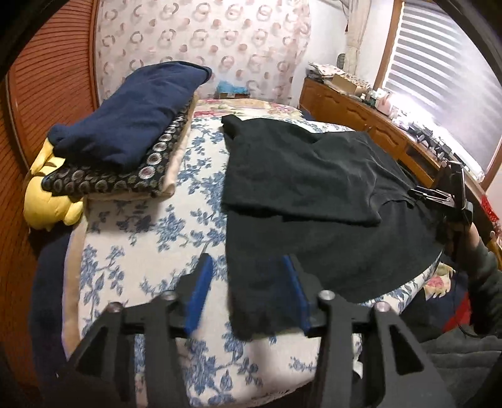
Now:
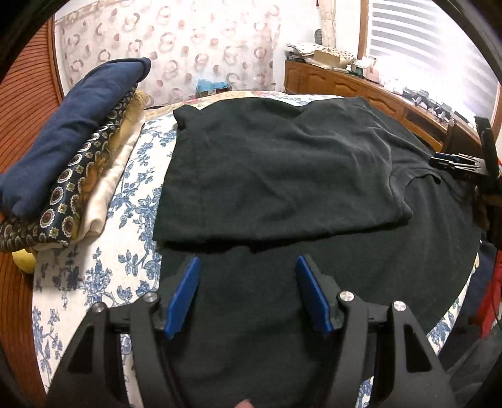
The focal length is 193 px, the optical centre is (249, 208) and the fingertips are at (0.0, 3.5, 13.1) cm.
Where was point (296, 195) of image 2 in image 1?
[309, 194]
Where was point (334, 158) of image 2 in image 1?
[335, 176]
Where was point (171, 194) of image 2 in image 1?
[234, 179]
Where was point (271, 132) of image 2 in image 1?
[296, 151]
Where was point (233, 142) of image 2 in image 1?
[271, 153]
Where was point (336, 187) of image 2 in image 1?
[334, 194]
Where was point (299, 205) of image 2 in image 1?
[310, 200]
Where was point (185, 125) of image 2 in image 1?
[237, 133]
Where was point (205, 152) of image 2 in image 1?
[254, 157]
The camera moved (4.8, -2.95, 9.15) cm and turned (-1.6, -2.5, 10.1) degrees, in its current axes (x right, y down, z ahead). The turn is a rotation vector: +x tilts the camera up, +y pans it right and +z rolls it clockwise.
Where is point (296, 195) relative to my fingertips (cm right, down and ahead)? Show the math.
Match in image 1: (309, 194)
Lens distortion: too large to triangulate
Depth: about 14.6 cm
Right of the camera = (x - centre x) * depth / focal length = (296 - 249) * 14.6 / 193 = 3.6 cm
Down from the camera = (y - centre y) * depth / focal length = (195 - 208) * 14.6 / 193 = -1.0 cm
From the fingertips = (right, down, depth) - fingertips = (3.6, -1.0, 14.6) - (0.0, 3.5, 13.1) = (3.6, -4.5, 1.5) cm
Is that point where the fingertips would close? no
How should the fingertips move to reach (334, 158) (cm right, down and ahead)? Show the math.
Match in image 1: (335, 176)
Lens distortion: small
Without the rotation = (335, 176) rotated by (1.6, 2.5, -10.1) degrees = (338, 154)
Disparity in x = 338 - 334 = 4 px, too small to triangulate
Depth: about 16.9 cm
Right of the camera: about 8.3 cm
Down from the camera: about -4.9 cm
From the fingertips = (right, down, depth) - fingertips = (8.3, -4.9, 16.9) - (0.0, 3.5, 13.1) = (8.3, -8.4, 3.8) cm
Is that point where the fingertips would close? no
